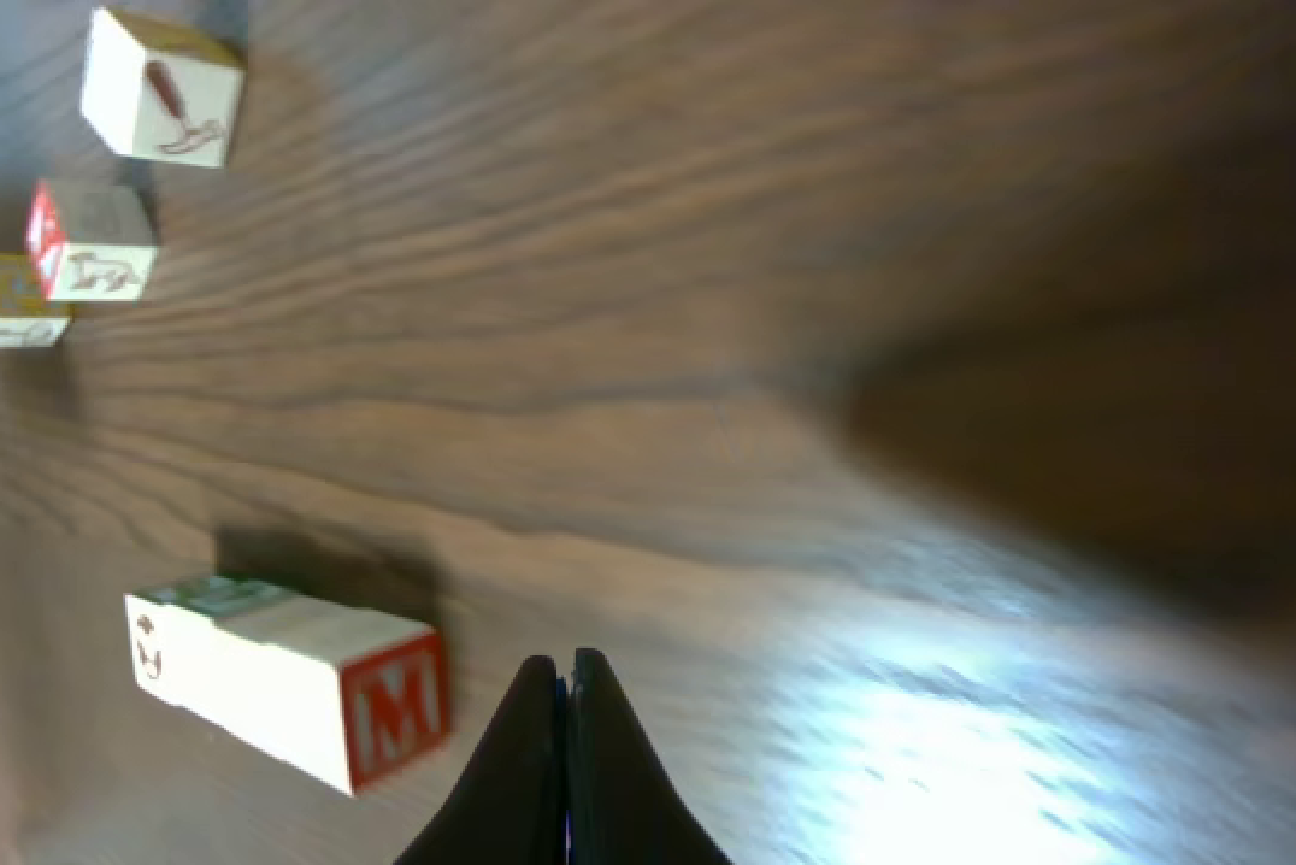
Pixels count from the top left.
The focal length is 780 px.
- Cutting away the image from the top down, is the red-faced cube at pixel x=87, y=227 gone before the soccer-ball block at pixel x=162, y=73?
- no
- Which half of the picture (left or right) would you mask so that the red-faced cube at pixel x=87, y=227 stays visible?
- right
